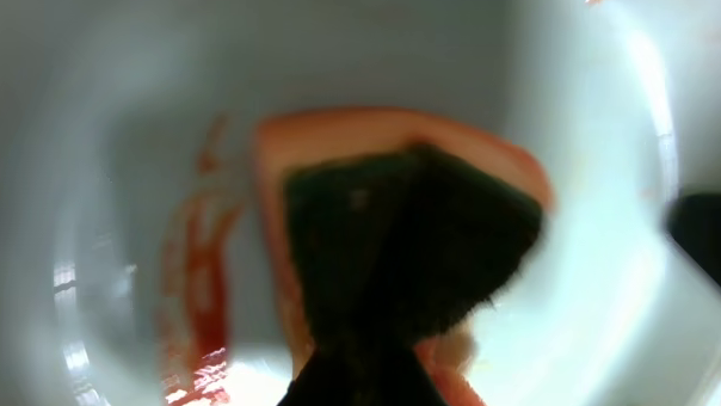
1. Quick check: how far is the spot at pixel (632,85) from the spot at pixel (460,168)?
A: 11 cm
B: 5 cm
B: 5 cm
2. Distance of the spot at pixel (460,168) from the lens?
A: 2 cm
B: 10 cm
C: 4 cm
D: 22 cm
B: 10 cm
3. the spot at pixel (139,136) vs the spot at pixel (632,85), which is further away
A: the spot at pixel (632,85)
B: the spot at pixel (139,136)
A: the spot at pixel (632,85)
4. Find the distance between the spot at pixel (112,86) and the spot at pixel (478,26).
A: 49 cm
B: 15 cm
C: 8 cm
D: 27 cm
C: 8 cm
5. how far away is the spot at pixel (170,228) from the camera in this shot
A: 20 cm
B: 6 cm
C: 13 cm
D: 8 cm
D: 8 cm
